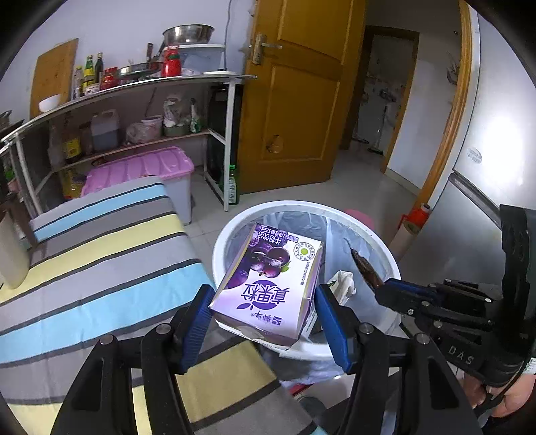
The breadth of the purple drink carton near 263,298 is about 51 mm.
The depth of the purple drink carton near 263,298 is 109 mm.
